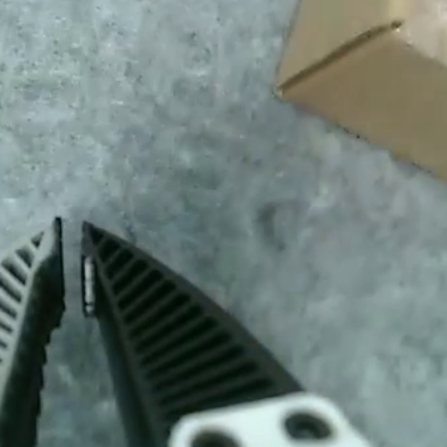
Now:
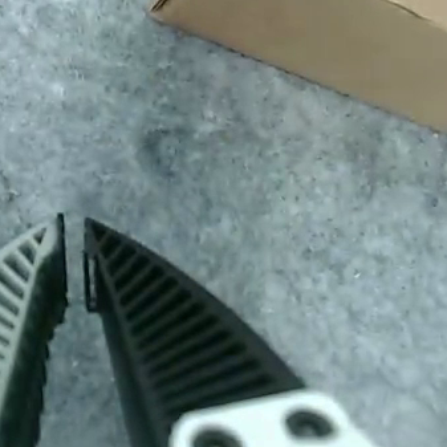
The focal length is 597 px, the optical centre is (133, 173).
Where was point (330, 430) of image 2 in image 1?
on the gripper
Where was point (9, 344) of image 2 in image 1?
on the gripper
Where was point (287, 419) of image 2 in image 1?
on the gripper
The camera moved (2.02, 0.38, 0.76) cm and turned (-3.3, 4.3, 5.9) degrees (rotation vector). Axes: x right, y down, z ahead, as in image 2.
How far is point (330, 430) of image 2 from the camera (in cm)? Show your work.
In image 1: it moves with the camera, so can't triangulate
Estimated depth: about 7.8 cm
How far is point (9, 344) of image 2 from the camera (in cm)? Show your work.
In image 1: it moves with the camera, so can't triangulate
Estimated depth: about 9.9 cm
